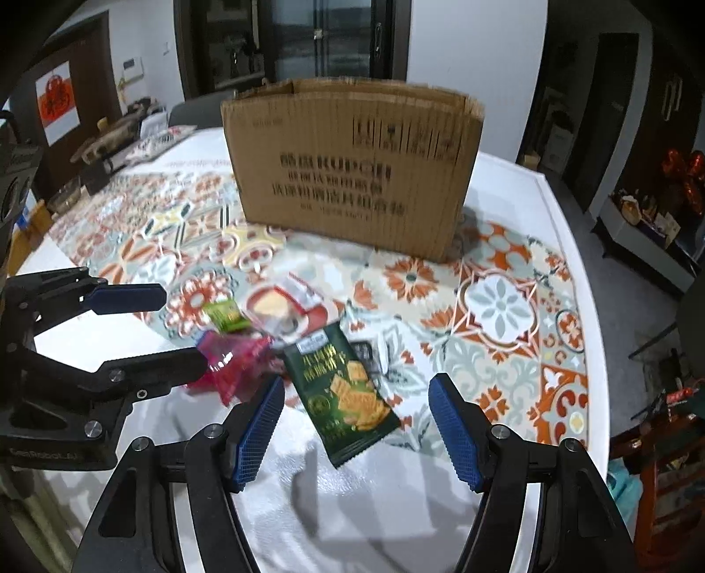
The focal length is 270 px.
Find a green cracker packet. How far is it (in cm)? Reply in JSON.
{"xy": [351, 416], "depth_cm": 16.0}
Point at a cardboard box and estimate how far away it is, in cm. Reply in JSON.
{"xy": [370, 161], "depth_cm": 19.6}
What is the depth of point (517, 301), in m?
0.237
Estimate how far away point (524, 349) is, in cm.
20.5
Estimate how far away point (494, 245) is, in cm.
28.7
